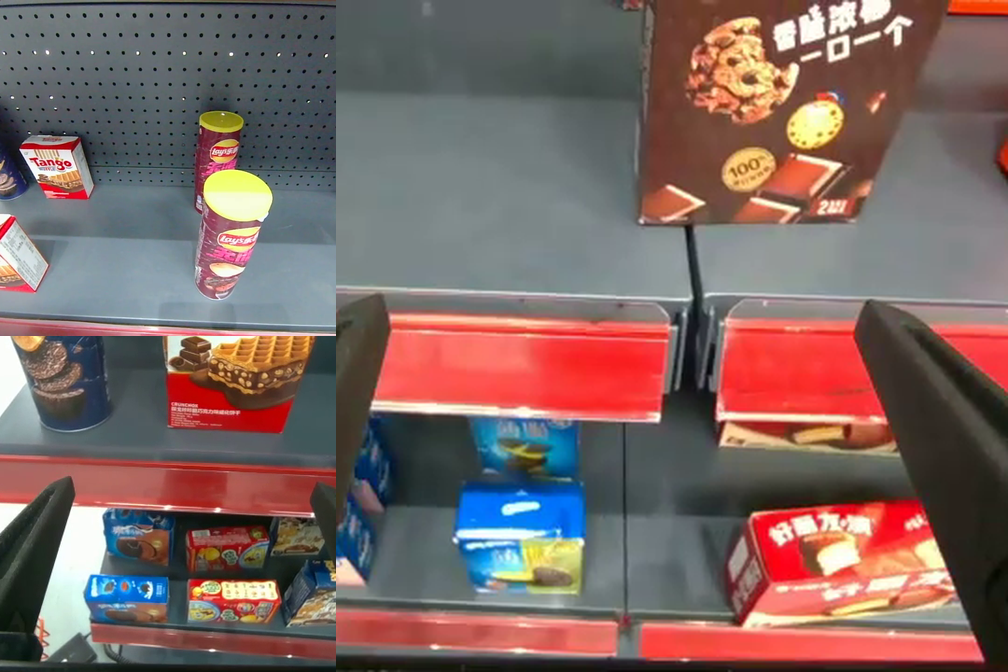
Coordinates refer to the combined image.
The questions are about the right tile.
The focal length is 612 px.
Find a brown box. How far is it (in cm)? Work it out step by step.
Position in the image: (783, 113)
Edge pixels: (642, 113), (902, 113)
Size in pixels = 902 - 642 = 260 px
Real size ≈ 9.1 cm
Distance = focal length × real size / size in pixels = 612 × 9.1 / 260 = 21.4 cm
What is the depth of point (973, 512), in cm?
8.8
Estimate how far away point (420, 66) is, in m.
0.330
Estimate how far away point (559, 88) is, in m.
0.315
